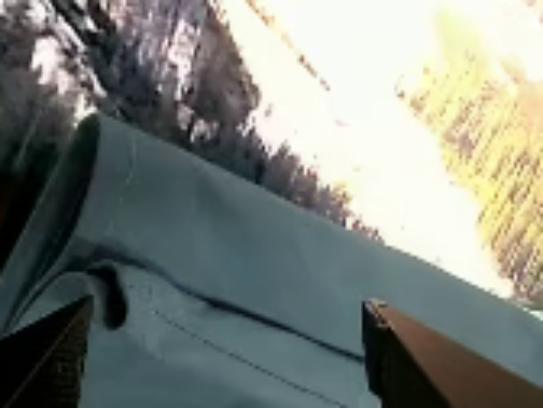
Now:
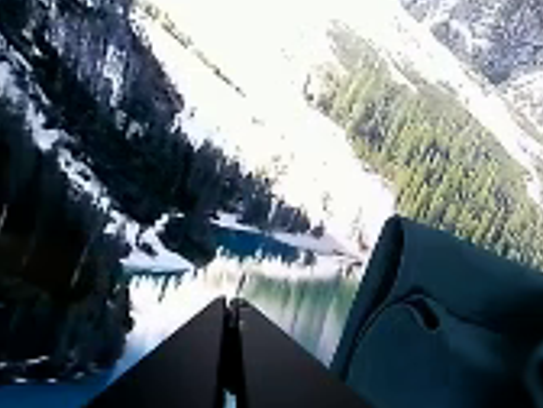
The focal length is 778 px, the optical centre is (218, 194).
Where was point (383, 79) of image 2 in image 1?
[482, 75]
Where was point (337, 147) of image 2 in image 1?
[425, 156]
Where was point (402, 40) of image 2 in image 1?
[508, 28]
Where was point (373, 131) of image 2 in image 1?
[464, 137]
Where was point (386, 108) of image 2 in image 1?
[481, 110]
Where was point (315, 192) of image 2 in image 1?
[394, 210]
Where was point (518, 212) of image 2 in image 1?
out of view
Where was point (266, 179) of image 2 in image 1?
[344, 194]
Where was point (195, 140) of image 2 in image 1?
[270, 146]
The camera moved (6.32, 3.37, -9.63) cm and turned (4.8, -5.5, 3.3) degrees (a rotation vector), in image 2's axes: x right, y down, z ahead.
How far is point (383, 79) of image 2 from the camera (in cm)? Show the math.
Same point in image 1: (482, 75)
Lens distortion: small
Corrected for the turn = (482, 75) rotated by (-4.8, 5.5, -3.3) degrees = (559, 120)
Disparity in x = 559 - 383 = 176 px
Pixels from centre = 559 - 218 = 341 px
Depth = (focal length · move right - pixels from centre · move ahead) / disparity = (778 · 6.32 - 341 · (-9.63)) / 176 = (4916.96 - (-3283.83)) / 176 = 8200.79 / 176 = 46.6 cm
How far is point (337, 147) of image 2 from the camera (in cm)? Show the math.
Same point in image 1: (425, 156)
Lens distortion: small
Corrected for the turn = (425, 156) rotated by (-4.8, 5.5, -3.3) degrees = (506, 207)
Disparity in x = 506 - 337 = 169 px
Pixels from centre = 506 - 218 = 288 px
Depth = (focal length · move right - pixels from centre · move ahead) / disparity = (778 · 6.32 - 288 · (-9.63)) / 169 = (4916.96 - (-2773.44)) / 169 = 7690.4 / 169 = 45.5 cm
